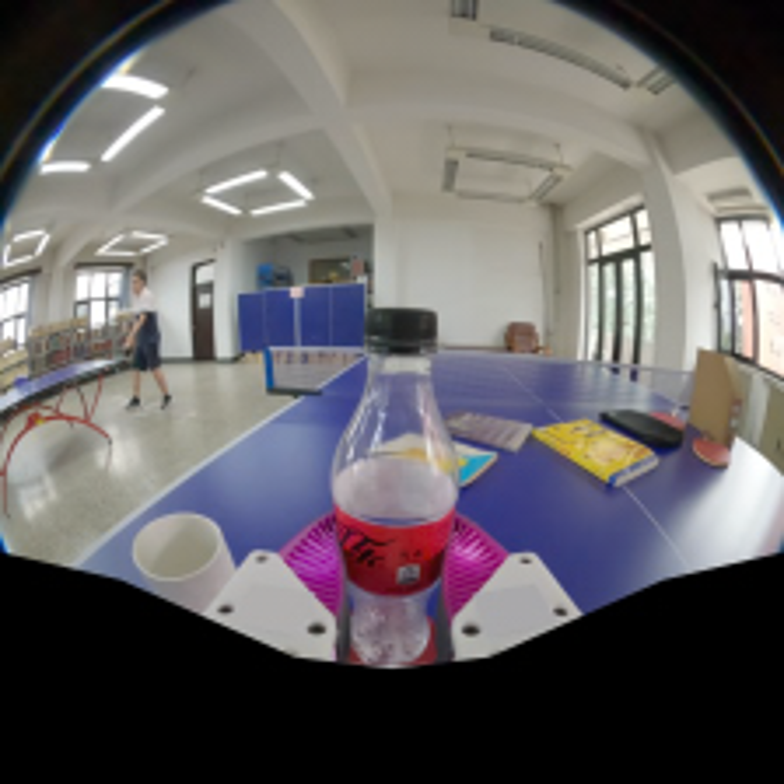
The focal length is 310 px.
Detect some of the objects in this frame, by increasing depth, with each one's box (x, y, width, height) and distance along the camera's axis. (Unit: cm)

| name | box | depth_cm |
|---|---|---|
| white cup | [133, 514, 101, 98] | 20.3 |
| yellow book | [532, 420, 126, 66] | 48.5 |
| gray notebook | [444, 413, 88, 39] | 66.5 |
| table tennis net | [262, 346, 102, 50] | 100.3 |
| brown chair | [504, 322, 38, 32] | 570.4 |
| blue partition panel | [329, 284, 35, 62] | 602.5 |
| blue partition panel | [301, 287, 31, 59] | 616.6 |
| blue partition panel | [262, 287, 32, 59] | 619.0 |
| blue partition panel | [238, 294, 28, 60] | 627.1 |

